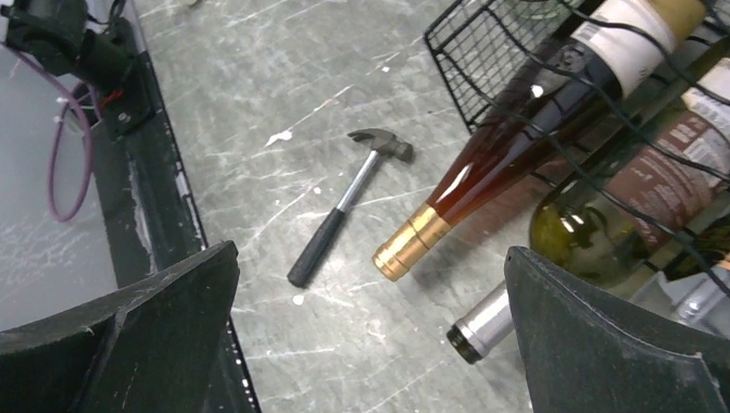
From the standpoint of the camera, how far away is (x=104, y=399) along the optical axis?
8.5 cm

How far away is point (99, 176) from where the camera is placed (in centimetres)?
60.5

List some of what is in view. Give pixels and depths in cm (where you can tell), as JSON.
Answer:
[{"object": "black wire-mesh wine rack", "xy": [472, 48]}, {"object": "gold foil cap", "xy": [413, 241], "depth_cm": 36.0}, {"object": "small hammer", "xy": [347, 205], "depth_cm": 44.2}, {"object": "silver cap", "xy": [488, 325], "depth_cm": 30.4}]

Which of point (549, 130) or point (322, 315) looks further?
point (322, 315)

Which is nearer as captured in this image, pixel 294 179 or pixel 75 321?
pixel 75 321

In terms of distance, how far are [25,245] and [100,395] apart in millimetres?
666

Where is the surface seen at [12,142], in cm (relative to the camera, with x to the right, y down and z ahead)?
(-51.7, -9.4, 70.8)

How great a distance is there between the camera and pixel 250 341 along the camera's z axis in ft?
1.476

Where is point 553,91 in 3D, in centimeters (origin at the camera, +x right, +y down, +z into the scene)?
(13.3, -8.1, 32.5)

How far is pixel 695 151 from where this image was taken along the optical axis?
0.273m

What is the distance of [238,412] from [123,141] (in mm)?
372

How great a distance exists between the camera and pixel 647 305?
327 millimetres

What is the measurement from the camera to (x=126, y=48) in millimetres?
650

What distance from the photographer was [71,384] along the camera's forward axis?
76mm

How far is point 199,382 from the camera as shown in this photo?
12.5 centimetres

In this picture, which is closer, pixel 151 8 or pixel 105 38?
pixel 105 38

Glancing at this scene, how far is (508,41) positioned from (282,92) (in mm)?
247

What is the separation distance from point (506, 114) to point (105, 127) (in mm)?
530
